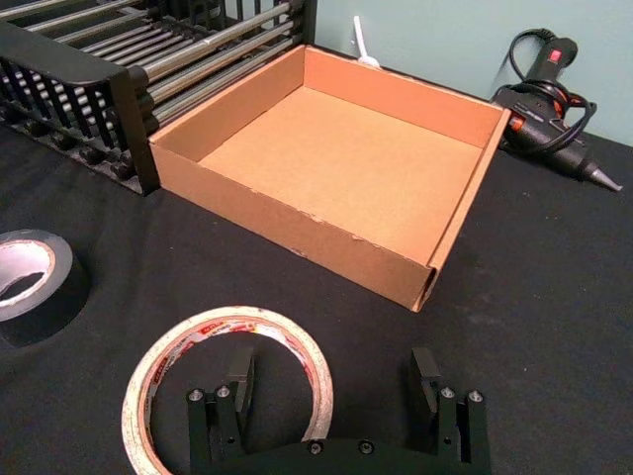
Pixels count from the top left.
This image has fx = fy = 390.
the depth at the surface at (24, 64)? 21.1 centimeters
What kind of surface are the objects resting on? A black cloth-like surface
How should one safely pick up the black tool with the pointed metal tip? By its body, avoiding the tip
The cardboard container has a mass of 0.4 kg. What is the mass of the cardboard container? 0.4 kg
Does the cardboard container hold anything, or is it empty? It is empty
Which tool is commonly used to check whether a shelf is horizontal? A spirit level
Depth comparison between the surface at (315, 432) and the surface at (105, 288): which is farther? The surface at (105, 288)
